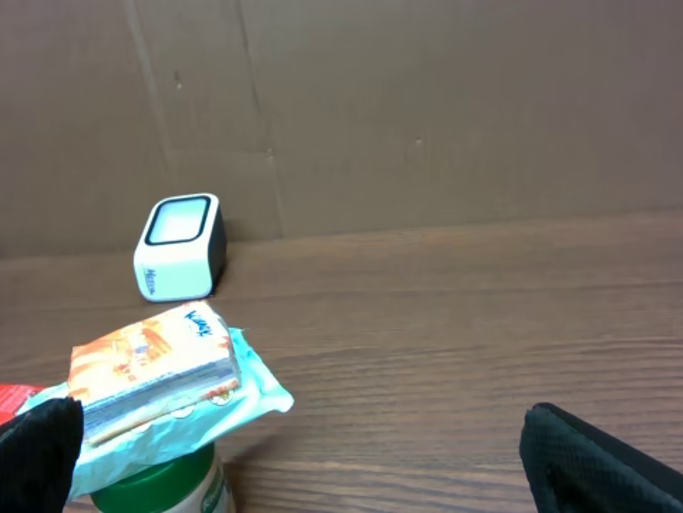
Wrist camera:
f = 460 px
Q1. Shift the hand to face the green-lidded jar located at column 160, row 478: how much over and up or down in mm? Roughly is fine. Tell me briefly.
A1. About 67 millimeters to the left and 111 millimeters down.

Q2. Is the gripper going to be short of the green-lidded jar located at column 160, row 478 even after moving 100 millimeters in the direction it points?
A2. no

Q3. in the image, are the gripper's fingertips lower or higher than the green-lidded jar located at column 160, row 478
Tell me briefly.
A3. In the image, the gripper's fingertips appear higher than the green-lidded jar located at column 160, row 478.

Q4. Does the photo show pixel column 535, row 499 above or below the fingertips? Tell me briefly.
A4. Pixel column 535, row 499 appears below the fingertips in the photo.

